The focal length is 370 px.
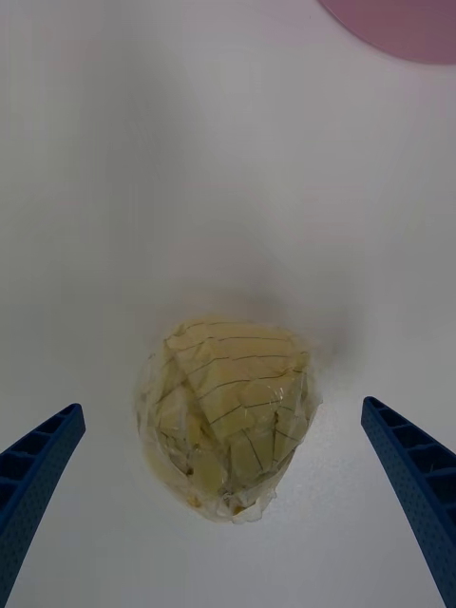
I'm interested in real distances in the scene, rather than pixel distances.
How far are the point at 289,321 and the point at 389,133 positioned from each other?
0.09m

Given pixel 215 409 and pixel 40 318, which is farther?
pixel 40 318

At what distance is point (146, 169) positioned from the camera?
0.522 feet

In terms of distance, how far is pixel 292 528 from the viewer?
0.17 m

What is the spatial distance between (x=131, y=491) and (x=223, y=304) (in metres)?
0.10

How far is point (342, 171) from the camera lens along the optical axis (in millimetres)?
163

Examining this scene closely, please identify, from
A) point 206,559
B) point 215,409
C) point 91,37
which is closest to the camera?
point 215,409

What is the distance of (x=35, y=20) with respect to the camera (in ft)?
0.50

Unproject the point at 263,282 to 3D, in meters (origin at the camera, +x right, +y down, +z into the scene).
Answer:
(0.016, -0.010, 0.166)

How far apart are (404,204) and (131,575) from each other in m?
0.21

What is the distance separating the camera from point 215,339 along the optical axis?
4.52 inches

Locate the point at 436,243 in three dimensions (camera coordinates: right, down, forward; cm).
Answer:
(9.5, -2.8, 16.8)

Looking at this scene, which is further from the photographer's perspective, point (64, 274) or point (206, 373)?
point (64, 274)

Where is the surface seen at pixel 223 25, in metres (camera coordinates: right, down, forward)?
(-0.001, -0.118, 0.155)

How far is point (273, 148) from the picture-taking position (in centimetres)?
16.1

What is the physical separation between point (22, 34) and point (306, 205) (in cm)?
13.7

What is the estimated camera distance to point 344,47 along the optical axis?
0.16 meters

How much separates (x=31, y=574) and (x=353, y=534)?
0.15 metres

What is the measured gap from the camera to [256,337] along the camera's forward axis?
119 mm

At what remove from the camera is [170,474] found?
11.1 centimetres

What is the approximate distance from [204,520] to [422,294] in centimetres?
14.4

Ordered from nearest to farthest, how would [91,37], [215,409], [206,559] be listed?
[215,409] < [91,37] < [206,559]

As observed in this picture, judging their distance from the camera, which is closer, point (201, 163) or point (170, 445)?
point (170, 445)
